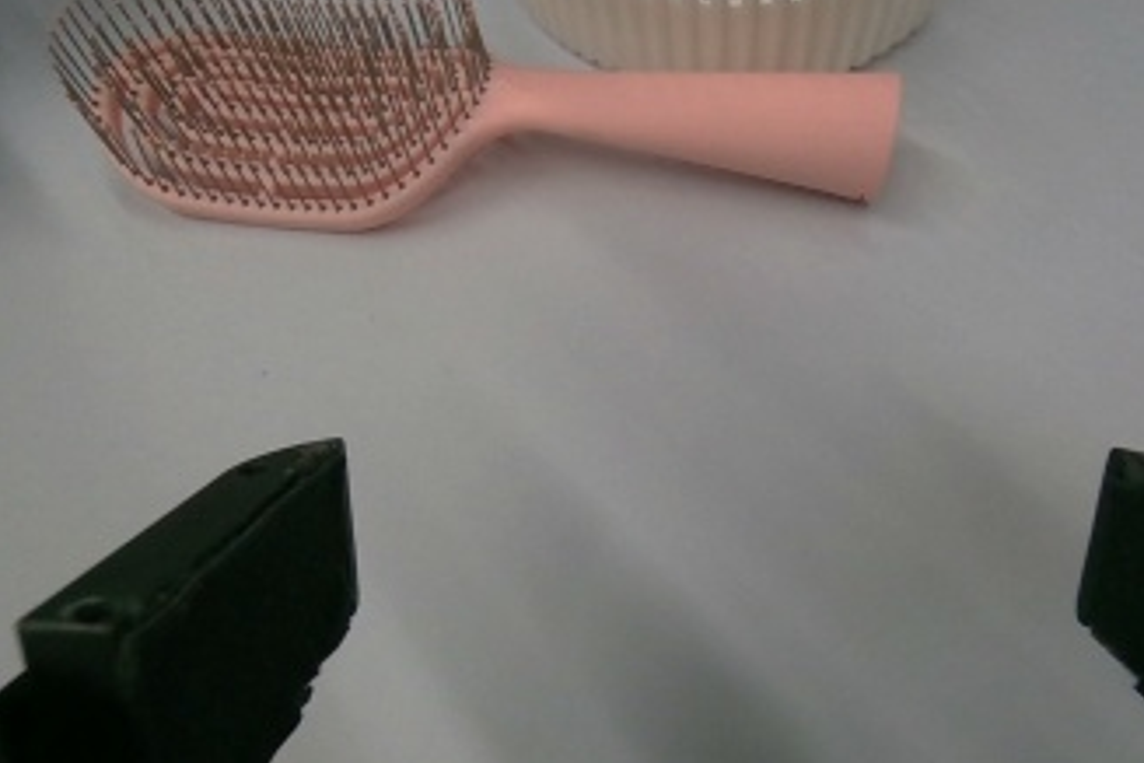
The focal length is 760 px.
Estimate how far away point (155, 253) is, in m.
0.21
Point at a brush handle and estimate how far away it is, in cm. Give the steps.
Position in the image: (785, 127)
Opposite edges: (501, 131), (889, 138)
Size in pixels = √((889 − 501)² + (138 − 131)²) = 388 px
Physical size ≈ 9.8 cm
Depth = focal length × physical size / size in pixels = 760 × 9.8 / 388 = 19.2 cm
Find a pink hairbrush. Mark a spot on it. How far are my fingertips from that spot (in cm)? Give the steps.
Where the fingertips would meet: at (699, 453), depth ≈ 11.2 cm
Pink hairbrush: at (288, 110), depth ≈ 21.7 cm
Ahead = object depth − fingertip depth = 21.7 − 11.2 = 10.5 cm
Right of the fingertips ≈ -11.0 cm
Down from the fingertips ≈ -9.2 cm
Total distance = √(ahead² + right² + down²) = √(10.5² + (-11.0)² + (-9.2)²) = 17.8 cm
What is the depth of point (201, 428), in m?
0.18
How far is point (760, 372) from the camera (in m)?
0.17
